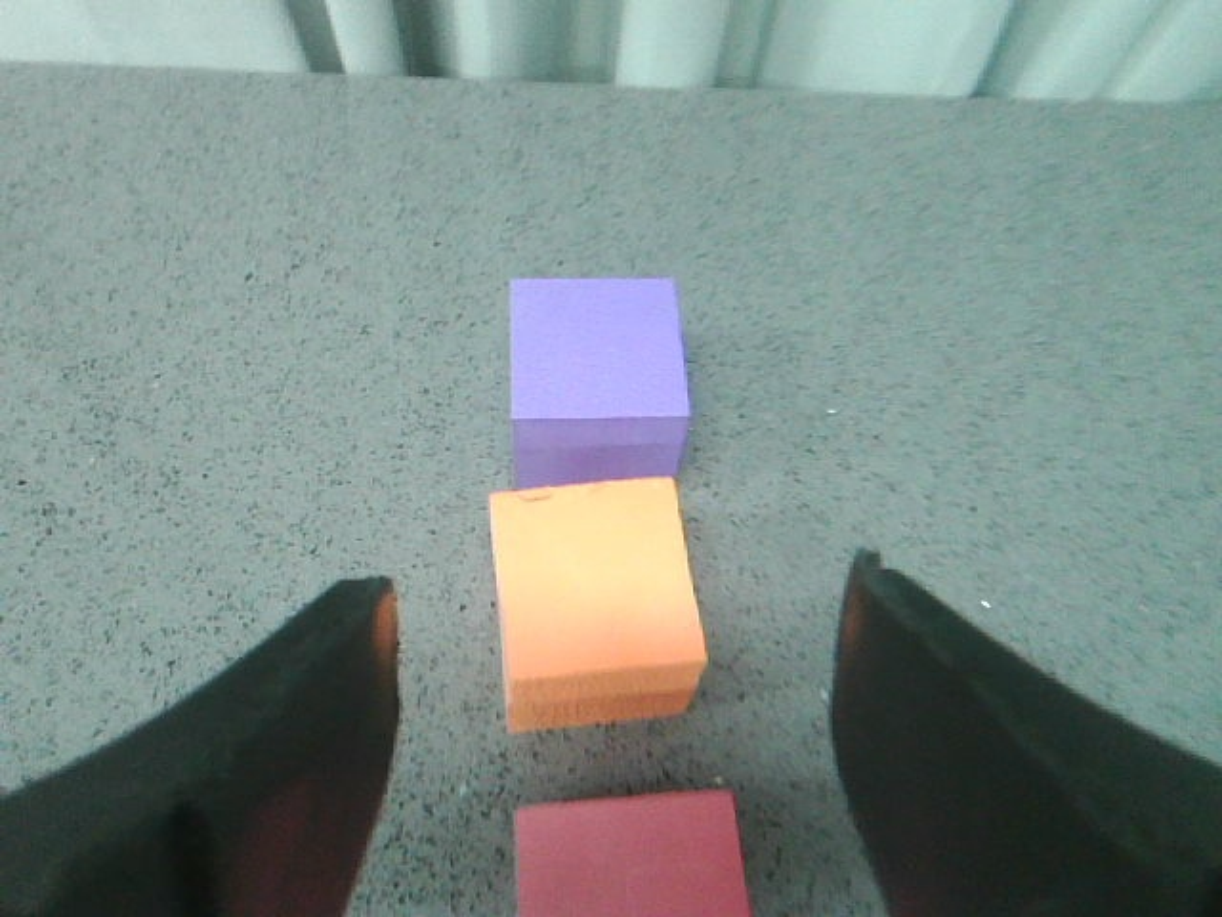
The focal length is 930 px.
What's the distance to the purple cube at (600, 411) from the camera position (millimetres)? Leave out the unit.
=> 311
Tell me the width of the orange cube at (600, 616) in the real world. Report lengths in millimetres. Leave out the unit.
=> 57
How much distance lies between the orange cube at (600, 616) and the purple cube at (600, 411), point to point (millimetres)? Leave out the unit.
=> 71
Say the depth of the orange cube at (600, 616). Report lengths in millimetres. Leave out the unit.
=> 273
